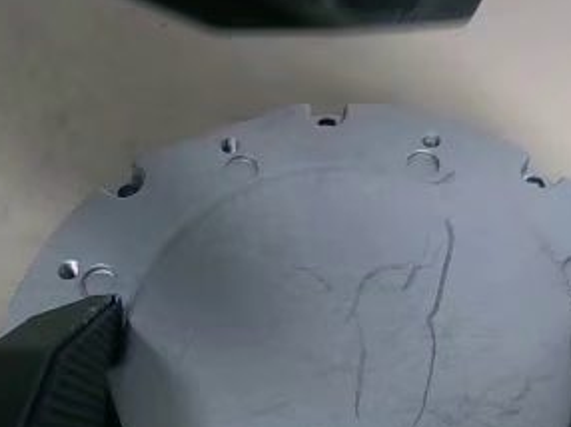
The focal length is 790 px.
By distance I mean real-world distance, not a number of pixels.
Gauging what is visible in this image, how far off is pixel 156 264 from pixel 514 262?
4.5 cm

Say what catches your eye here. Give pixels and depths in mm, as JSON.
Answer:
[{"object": "lid", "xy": [354, 350], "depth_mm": 93}]

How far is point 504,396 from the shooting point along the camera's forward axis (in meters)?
0.09

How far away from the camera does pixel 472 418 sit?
0.09m

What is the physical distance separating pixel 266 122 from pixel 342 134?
0.45 inches

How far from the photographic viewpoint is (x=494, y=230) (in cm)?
10.4

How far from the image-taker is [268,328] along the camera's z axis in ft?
0.31

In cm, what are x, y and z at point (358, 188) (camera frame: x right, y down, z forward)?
(1.0, -0.3, 10.8)

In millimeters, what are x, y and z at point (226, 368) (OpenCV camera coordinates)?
(-7, 18, 91)

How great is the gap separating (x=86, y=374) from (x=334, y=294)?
1.24 inches

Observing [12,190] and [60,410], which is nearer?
[60,410]

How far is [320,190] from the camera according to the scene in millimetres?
107

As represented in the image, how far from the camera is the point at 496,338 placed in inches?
3.71

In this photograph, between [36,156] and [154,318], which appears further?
[36,156]

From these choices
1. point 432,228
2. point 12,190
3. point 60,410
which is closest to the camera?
point 60,410

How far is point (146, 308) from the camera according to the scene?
0.10 metres

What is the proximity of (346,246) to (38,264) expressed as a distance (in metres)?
0.04

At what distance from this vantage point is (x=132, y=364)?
0.09m
